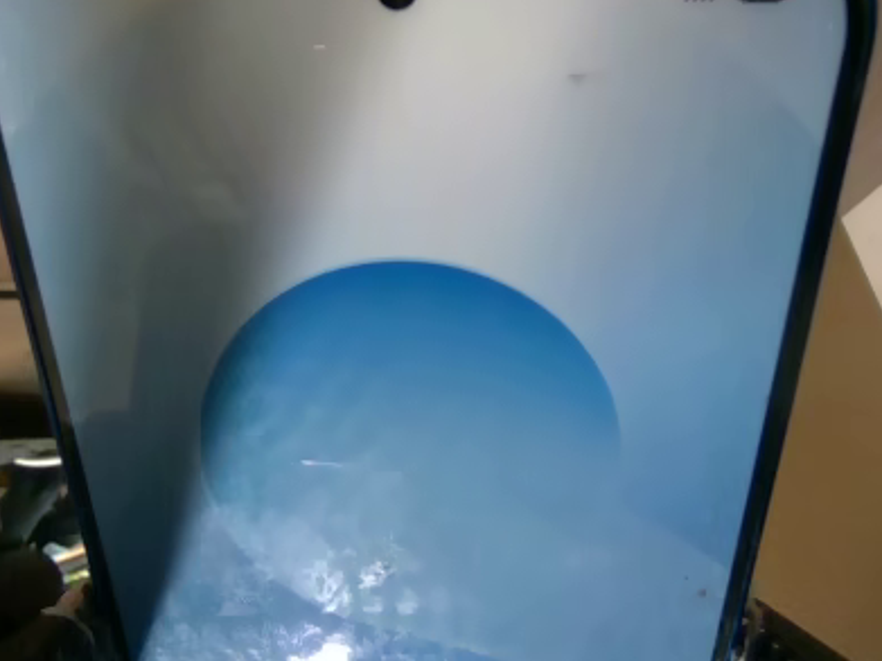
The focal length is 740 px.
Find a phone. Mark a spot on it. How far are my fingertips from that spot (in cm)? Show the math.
Where the fingertips would meet: pixel (416, 632), depth ≈ 9.5 cm
Phone: pixel (420, 201), depth ≈ 6.7 cm
Ahead = object depth - fingertip depth = 6.7 - 9.5 = -2.8 cm
Right of the fingertips ≈ 0.1 cm
Down from the fingertips ≈ -4.9 cm
Total distance = √(ahead² + right² + down²) = √((-2.8)² + 0.1² + (-4.9)²) = 5.6 cm
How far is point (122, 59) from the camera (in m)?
0.063
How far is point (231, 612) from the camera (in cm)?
8.7
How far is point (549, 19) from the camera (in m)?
0.060
